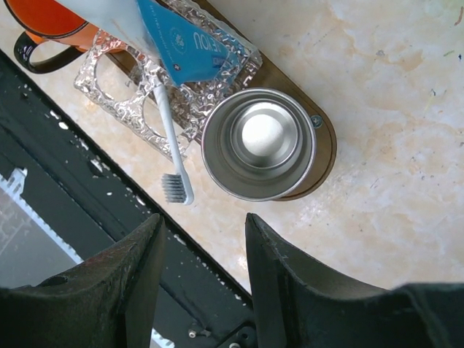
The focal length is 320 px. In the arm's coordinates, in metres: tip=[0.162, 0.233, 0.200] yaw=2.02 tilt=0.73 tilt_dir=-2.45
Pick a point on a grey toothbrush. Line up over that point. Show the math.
Grey toothbrush: at (168, 131)
Going straight down, the gripper lands at: (229, 187)
Error right in the image ~ -0.041 m
Error up in the image ~ 0.040 m
Image right, in the arm's axes = (cos(yaw), sin(yaw)) = (cos(2.02), sin(2.02)) = (-0.434, 0.901)
Image up, in the arm's axes = (-sin(yaw), cos(yaw)) = (-0.901, -0.434)
Move = error right * image right + error up * image up = -0.041 * (-0.434, 0.901) + 0.040 * (-0.901, -0.434) = (-0.018, -0.054) m
New position = tip + move = (0.162, 0.233) + (-0.018, -0.054) = (0.144, 0.179) m
Distance to move = sqrt((-0.018)**2 + (-0.054)**2) = 0.057 m
Already lined up (within 0.02 m)? 0.057 >= 0.02, so no
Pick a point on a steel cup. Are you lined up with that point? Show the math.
Steel cup: at (259, 142)
Going straight down, the gripper lands at: (229, 187)
Error right in the image ~ 0.017 m
Error up in the image ~ 0.028 m
Image right, in the arm's axes = (cos(yaw), sin(yaw)) = (cos(2.02), sin(2.02)) = (-0.434, 0.901)
Image up, in the arm's axes = (-sin(yaw), cos(yaw)) = (-0.901, -0.434)
Move = error right * image right + error up * image up = 0.017 * (-0.434, 0.901) + 0.028 * (-0.901, -0.434) = (-0.033, 0.003) m
New position = tip + move = (0.162, 0.233) + (-0.033, 0.003) = (0.129, 0.236) m
Distance to move = sqrt((-0.033)**2 + 0.003**2) = 0.033 m
Lined up (within 0.02 m)? 0.033 >= 0.02, so no
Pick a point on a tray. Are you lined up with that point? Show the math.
Tray: at (325, 153)
Going straight down, the gripper lands at: (229, 187)
Error right in the image ~ 0.077 m
Error up in the image ~ 0.019 m
Image right, in the arm's axes = (cos(yaw), sin(yaw)) = (cos(2.02), sin(2.02)) = (-0.434, 0.901)
Image up, in the arm's axes = (-sin(yaw), cos(yaw)) = (-0.901, -0.434)
Move = error right * image right + error up * image up = 0.077 * (-0.434, 0.901) + 0.019 * (-0.901, -0.434) = (-0.051, 0.061) m
New position = tip + move = (0.162, 0.233) + (-0.051, 0.061) = (0.111, 0.294) m
Distance to move = sqrt((-0.051)**2 + 0.061**2) = 0.080 m
Lined up (within 0.02 m)? 0.080 >= 0.02, so no
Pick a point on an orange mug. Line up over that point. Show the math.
Orange mug: at (45, 14)
Going straight down, the gripper lands at: (229, 187)
Error right in the image ~ -0.145 m
Error up in the image ~ 0.127 m
Image right, in the arm's axes = (cos(yaw), sin(yaw)) = (cos(2.02), sin(2.02)) = (-0.434, 0.901)
Image up, in the arm's axes = (-sin(yaw), cos(yaw)) = (-0.901, -0.434)
Move = error right * image right + error up * image up = -0.145 * (-0.434, 0.901) + 0.127 * (-0.901, -0.434) = (-0.051, -0.186) m
New position = tip + move = (0.162, 0.233) + (-0.051, -0.186) = (0.111, 0.047) m
Distance to move = sqrt((-0.051)**2 + (-0.186)**2) = 0.193 m
Already lined up (within 0.02 m)? 0.193 >= 0.02, so no
